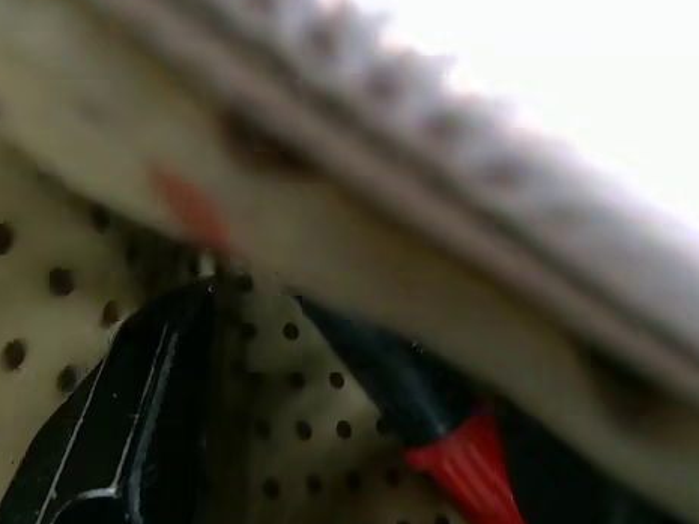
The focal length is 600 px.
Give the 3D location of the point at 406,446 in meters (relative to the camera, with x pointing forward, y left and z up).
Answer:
(0.100, -0.009, -0.031)

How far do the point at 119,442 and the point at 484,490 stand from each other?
0.203 feet

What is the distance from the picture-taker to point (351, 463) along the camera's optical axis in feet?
0.343

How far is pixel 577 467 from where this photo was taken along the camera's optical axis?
0.066 metres

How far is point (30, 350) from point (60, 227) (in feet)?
0.053

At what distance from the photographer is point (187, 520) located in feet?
0.225

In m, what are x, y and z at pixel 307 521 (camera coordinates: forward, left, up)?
(0.098, 0.007, -0.043)

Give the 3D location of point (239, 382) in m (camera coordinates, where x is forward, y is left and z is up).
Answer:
(0.098, 0.018, -0.020)

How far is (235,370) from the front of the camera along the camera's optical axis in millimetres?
98

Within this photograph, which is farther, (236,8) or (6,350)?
(6,350)

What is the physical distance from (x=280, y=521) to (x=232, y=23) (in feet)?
0.259

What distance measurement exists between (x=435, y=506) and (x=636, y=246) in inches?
2.84

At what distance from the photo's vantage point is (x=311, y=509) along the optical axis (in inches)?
3.90

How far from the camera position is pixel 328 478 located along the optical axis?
102mm

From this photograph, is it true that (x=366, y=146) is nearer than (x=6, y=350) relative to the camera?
Yes

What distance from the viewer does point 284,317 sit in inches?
4.01

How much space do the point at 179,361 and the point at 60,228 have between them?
0.024m

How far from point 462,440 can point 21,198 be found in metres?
0.074

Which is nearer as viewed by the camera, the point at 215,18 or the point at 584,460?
the point at 215,18

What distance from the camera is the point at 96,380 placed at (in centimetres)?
6.4

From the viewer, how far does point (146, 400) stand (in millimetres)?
63
